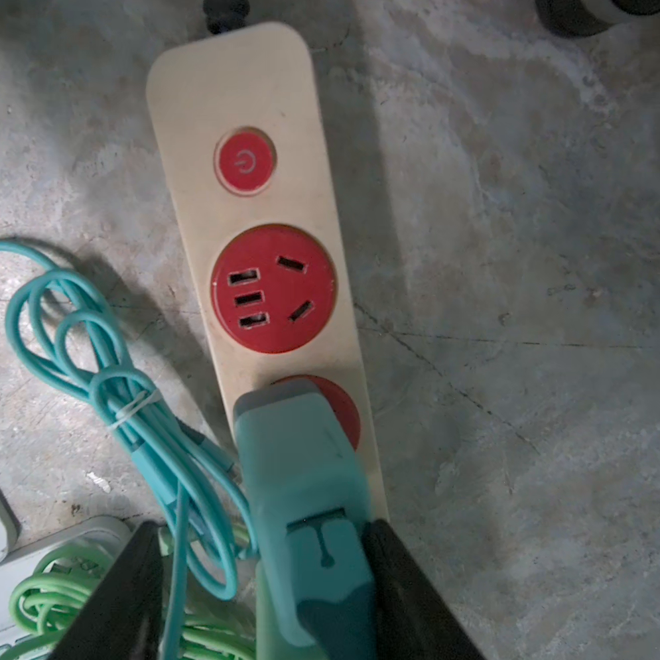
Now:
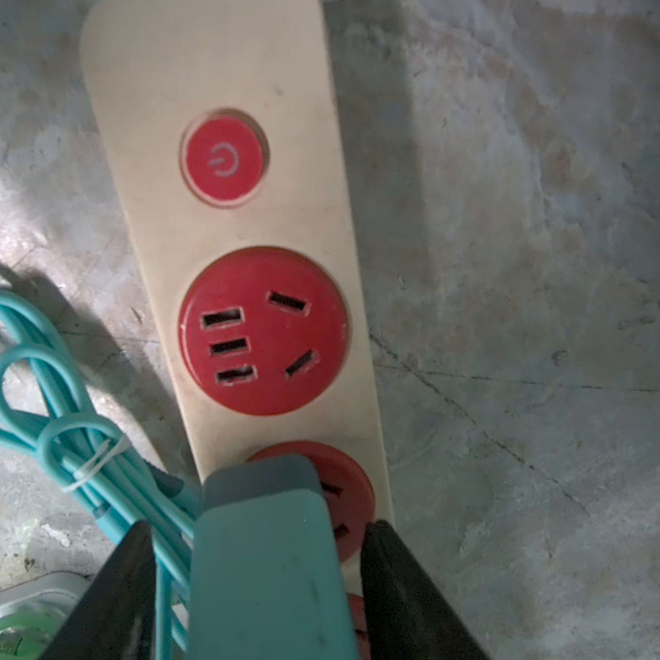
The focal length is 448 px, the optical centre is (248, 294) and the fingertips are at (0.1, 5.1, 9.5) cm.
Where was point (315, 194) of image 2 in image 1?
[309, 185]
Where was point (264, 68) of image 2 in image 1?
[272, 99]
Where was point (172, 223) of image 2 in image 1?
[207, 208]
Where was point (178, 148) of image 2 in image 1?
[213, 154]
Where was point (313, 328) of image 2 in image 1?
[309, 283]
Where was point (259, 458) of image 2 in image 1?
[273, 384]
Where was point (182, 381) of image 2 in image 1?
[212, 328]
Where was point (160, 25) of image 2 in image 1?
[202, 71]
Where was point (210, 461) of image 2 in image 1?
[235, 391]
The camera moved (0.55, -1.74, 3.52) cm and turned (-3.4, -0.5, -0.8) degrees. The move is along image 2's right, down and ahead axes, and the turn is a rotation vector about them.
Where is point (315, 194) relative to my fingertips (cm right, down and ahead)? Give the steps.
In image 1: (309, 185)
Lens distortion: small, but non-square pixels can throw off triangulation
Depth ~ 8.9 cm
Right of the camera = (x - centre x) * depth / focal length = (315 - 248) * 8.9 / 448 = 1.3 cm
Down from the camera = (y - centre y) * depth / focal length = (194 - 294) * 8.9 / 448 = -2.0 cm
Offset = (right, down, depth) - fingertips = (1.3, -2.0, 8.9) - (0.1, 5.1, 9.5) = (1.2, -7.1, -0.6) cm
Between the fingers? no
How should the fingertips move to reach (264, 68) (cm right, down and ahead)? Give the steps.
In image 1: (272, 99)
Lens distortion: small
Corrected for the turn = (272, 99) rotated by (3.4, 0.5, 0.8) degrees = (280, 67)
Shift in x = 280 - 264 = 16 px
Pixels from centre = 280 - 248 = 32 px
Depth = (focal length * move right - pixels from centre * move ahead) / shift = (448 * 0.55 - 32 * 3.52) / 16 = (246.4 - 112.64) / 16 = 133.76 / 16 = 8.4 cm
Right of the camera ~ 0.3 cm
Down from the camera ~ -3.9 cm
Offset = (right, down, depth) - fingertips = (0.3, -3.9, 8.4) - (0.1, 5.1, 9.5) = (0.2, -9.0, -1.1) cm
Between the fingers? no
